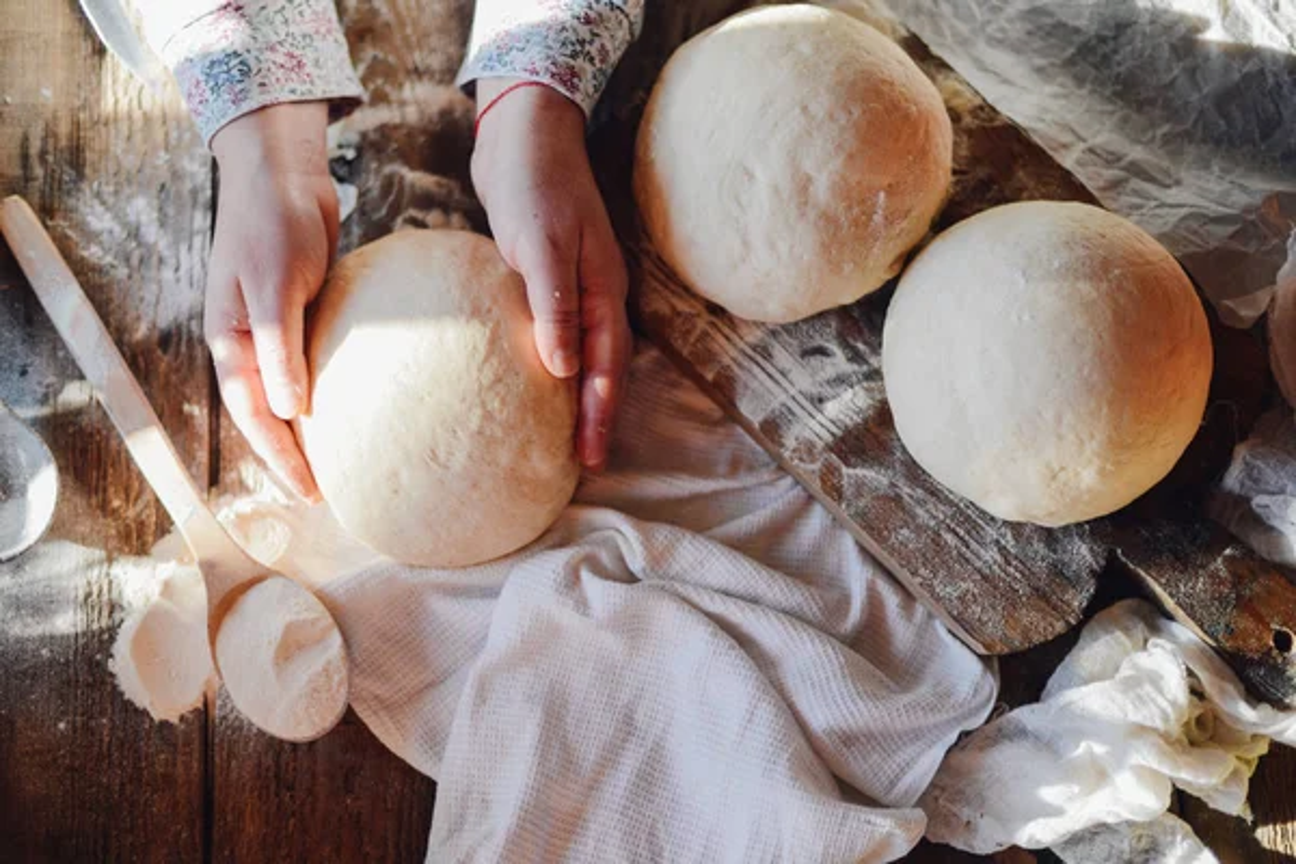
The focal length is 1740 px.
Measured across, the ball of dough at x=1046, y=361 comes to 15cm.
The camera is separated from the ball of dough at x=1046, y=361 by 81cm.
